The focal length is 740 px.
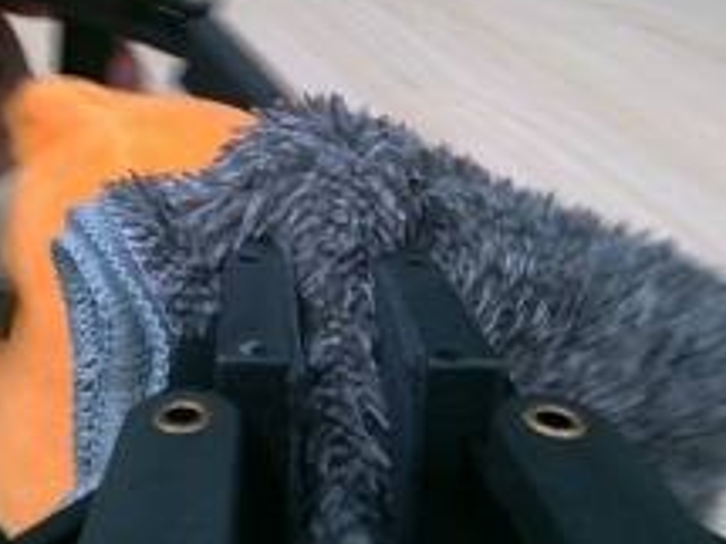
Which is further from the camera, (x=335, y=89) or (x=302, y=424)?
(x=335, y=89)

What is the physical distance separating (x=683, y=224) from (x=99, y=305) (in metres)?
0.273

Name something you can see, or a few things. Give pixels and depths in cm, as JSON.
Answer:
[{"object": "fuzzy grey cloth", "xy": [552, 282], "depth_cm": 10.1}]

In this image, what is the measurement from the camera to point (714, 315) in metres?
0.104

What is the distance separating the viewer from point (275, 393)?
0.241ft

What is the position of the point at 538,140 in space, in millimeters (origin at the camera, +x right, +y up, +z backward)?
(79, 61, -351)

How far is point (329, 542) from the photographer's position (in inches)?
3.16

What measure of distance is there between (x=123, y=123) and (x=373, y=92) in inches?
10.51

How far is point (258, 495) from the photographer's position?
0.075 metres

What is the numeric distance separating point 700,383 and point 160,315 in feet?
0.227

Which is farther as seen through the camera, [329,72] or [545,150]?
[329,72]

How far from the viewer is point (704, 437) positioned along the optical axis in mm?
101

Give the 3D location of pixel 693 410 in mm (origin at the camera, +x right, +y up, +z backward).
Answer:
(41, -17, -100)

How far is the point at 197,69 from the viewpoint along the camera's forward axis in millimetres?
184

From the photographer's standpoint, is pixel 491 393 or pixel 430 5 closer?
pixel 491 393

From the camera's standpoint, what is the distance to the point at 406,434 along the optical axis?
79 mm

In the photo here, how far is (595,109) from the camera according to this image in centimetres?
37.1
